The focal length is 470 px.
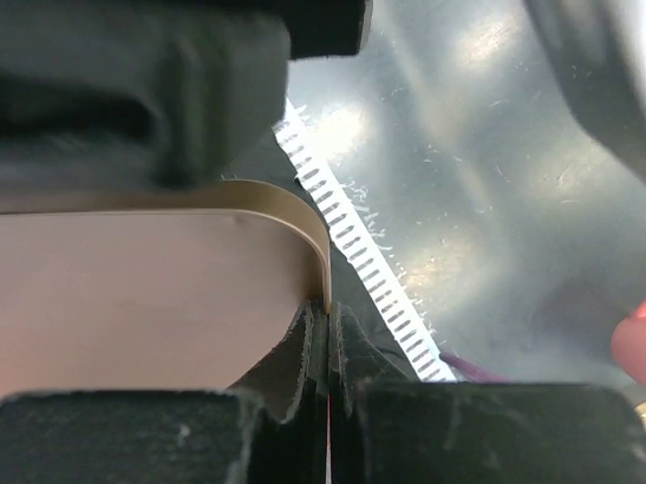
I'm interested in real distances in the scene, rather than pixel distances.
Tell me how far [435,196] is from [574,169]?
0.144m

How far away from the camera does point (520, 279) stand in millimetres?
426

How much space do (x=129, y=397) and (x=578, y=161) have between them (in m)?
0.479

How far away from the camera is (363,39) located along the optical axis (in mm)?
112

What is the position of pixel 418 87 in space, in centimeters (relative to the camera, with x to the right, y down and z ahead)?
(8.2, -13.1, 39.5)

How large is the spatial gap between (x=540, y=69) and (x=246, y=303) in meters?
0.388

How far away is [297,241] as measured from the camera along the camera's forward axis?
130 millimetres

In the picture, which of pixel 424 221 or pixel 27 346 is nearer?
pixel 27 346

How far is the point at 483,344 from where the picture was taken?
42.3 centimetres

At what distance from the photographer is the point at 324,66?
379 millimetres

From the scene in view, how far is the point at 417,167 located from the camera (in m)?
0.400

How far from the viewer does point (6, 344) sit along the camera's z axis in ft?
0.562

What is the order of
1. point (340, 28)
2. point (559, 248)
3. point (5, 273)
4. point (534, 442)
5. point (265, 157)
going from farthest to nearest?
point (559, 248) > point (265, 157) > point (5, 273) > point (340, 28) > point (534, 442)

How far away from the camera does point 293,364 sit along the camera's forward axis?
92 millimetres

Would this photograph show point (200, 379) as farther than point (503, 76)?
No

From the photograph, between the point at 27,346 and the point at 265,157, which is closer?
the point at 27,346

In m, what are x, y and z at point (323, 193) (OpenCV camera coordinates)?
(0.000, -0.040, 0.385)

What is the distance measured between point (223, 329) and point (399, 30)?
0.323m

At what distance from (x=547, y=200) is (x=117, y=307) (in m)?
0.393

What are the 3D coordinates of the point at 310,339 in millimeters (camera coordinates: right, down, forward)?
(-3, 23, 108)

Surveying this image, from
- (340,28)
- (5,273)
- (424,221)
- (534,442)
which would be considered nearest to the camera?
(534,442)

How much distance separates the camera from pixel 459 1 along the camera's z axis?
39.8cm
